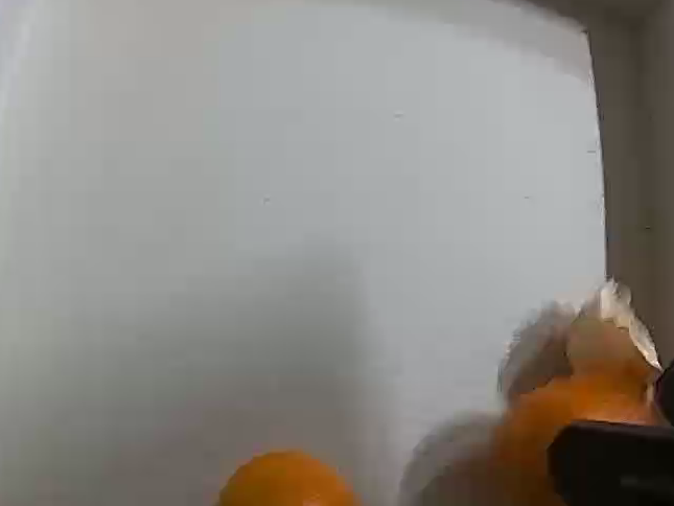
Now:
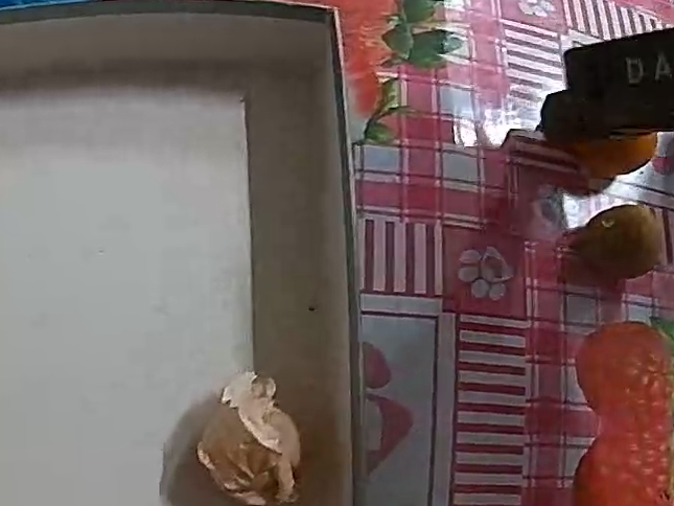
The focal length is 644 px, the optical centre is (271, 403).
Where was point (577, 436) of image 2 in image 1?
out of view
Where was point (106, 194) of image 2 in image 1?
[476, 72]
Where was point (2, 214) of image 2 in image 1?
[369, 59]
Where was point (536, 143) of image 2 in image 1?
out of view
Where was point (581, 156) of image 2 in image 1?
out of view
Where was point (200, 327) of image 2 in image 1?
[563, 218]
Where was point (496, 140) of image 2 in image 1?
out of view
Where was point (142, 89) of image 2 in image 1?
out of view
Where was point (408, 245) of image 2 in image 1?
out of view
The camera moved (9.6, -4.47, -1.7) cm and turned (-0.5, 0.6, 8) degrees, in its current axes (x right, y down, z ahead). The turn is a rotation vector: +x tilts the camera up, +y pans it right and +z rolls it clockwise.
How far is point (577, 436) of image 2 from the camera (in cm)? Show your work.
Match in image 1: out of view, so can't triangulate
Estimated depth ≈ 19.7 cm
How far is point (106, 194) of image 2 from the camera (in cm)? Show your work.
Match in image 1: (476, 72)
Lens distortion: too large to triangulate
Estimated depth ≈ 18.5 cm
